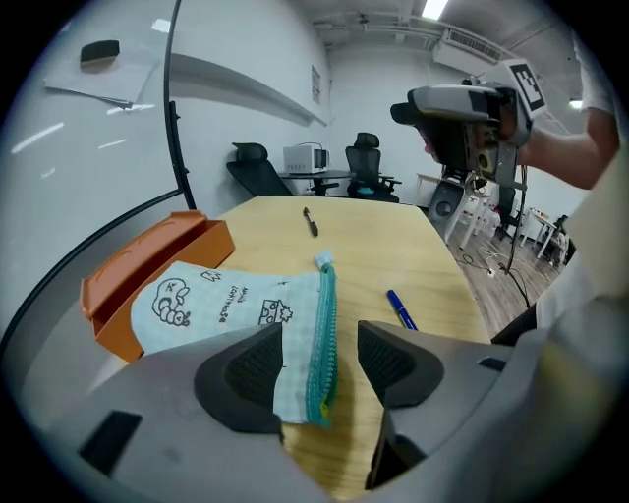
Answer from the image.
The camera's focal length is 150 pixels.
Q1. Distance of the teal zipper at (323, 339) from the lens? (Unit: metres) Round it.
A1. 0.10 metres.

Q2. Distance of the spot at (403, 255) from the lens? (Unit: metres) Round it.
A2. 0.22 metres.

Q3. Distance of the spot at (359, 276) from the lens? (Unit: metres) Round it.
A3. 0.19 metres.

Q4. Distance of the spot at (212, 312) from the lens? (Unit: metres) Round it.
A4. 0.09 metres.

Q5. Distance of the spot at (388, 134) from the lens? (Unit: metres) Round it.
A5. 2.05 metres.

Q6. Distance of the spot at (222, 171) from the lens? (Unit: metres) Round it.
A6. 0.80 metres.

